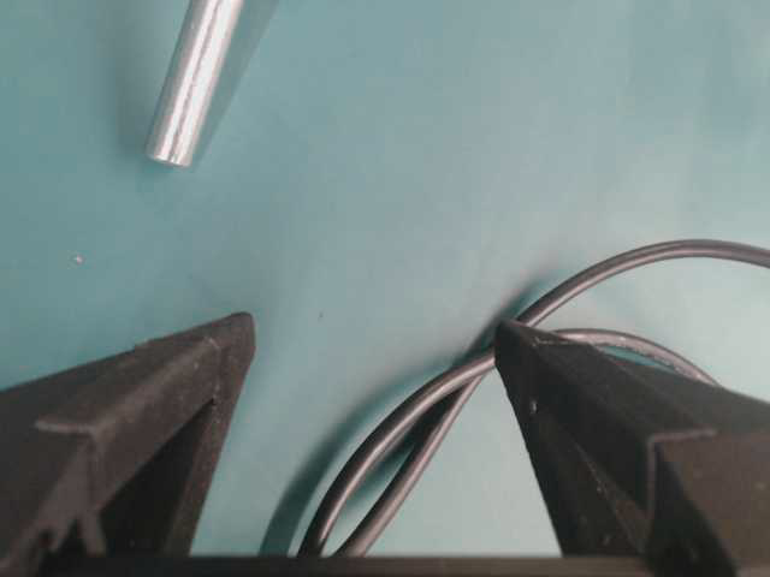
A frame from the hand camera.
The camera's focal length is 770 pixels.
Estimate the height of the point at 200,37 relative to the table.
Approx. 0.021 m.

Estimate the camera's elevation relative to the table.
Approx. 0.175 m.

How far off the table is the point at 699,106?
Approx. 0.000 m.

